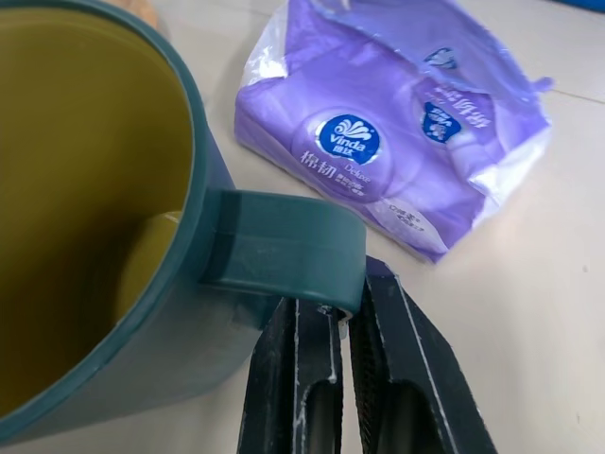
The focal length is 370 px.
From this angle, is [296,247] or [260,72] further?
[260,72]

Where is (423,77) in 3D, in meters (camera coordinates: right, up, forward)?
(0.056, 0.066, 0.163)

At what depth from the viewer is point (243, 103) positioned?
168 millimetres

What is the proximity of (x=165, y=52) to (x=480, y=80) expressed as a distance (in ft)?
0.459

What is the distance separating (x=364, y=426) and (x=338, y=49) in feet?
0.512

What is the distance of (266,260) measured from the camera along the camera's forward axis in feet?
0.208

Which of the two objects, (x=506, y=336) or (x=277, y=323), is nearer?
(x=277, y=323)

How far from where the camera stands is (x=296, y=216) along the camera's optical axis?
65mm

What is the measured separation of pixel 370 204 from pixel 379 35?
2.96 inches

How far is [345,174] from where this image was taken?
0.527 ft

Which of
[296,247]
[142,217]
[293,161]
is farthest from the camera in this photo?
[293,161]

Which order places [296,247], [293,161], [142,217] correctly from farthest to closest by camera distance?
[293,161] > [142,217] > [296,247]

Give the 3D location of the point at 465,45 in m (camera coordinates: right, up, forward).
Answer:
(0.071, 0.076, 0.156)

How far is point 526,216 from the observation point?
7.76 inches

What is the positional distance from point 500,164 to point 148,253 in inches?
5.57

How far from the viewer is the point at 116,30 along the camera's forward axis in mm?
67

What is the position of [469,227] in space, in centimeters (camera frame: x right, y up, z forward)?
(6.9, 0.0, 15.0)

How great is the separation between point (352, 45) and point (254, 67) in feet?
0.150

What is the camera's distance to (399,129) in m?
0.161

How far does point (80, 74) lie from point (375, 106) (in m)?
0.117

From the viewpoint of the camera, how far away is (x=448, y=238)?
0.155 metres

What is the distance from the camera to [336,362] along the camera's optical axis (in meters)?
0.060
